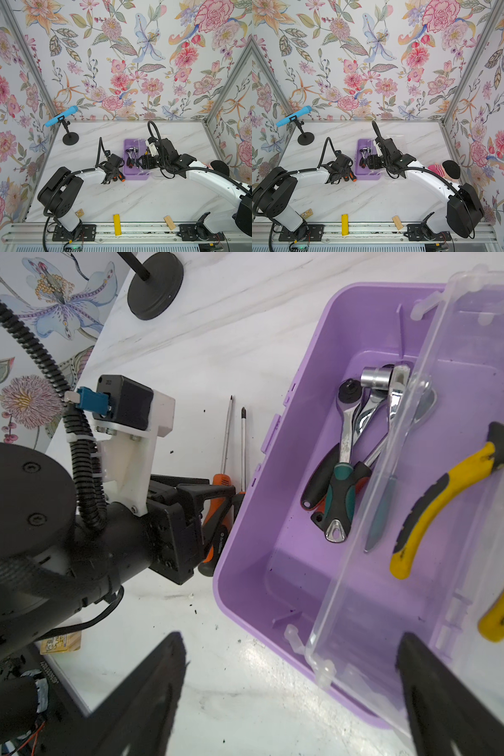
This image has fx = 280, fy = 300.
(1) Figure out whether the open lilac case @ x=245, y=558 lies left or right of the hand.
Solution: Left.
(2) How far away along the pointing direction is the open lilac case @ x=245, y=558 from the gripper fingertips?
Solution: About 13.2 centimetres.
